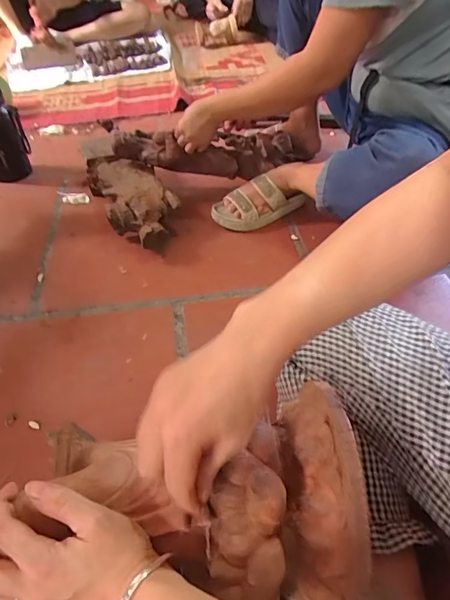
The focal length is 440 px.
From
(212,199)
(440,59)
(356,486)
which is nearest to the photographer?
(356,486)

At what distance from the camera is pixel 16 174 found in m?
1.055

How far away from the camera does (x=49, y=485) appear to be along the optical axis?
0.320 meters

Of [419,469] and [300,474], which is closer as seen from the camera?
[300,474]

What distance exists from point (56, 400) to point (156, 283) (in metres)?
0.276

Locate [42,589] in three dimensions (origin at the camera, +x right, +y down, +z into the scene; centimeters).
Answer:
(-12.2, 19.4, 29.3)

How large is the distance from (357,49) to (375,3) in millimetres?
72

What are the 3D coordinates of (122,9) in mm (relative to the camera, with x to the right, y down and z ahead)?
(-375, -1062, 1598)

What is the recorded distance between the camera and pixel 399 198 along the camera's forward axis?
1.080 feet

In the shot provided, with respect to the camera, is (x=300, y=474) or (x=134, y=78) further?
(x=134, y=78)

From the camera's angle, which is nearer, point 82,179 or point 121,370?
point 121,370

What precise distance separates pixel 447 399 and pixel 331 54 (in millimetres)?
603

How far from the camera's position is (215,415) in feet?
0.907

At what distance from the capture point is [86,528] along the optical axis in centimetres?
30.0

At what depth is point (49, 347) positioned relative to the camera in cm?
70.4

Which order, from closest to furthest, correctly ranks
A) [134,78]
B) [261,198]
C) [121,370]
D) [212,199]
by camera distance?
1. [121,370]
2. [261,198]
3. [212,199]
4. [134,78]

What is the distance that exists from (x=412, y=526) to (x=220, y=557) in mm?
238

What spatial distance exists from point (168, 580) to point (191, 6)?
216.8cm

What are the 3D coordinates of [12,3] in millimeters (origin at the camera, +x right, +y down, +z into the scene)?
(-676, -945, 1392)

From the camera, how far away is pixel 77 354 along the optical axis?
685 millimetres

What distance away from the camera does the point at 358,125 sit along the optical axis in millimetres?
883

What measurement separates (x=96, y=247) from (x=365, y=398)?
2.051 ft

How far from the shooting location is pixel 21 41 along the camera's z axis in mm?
1528
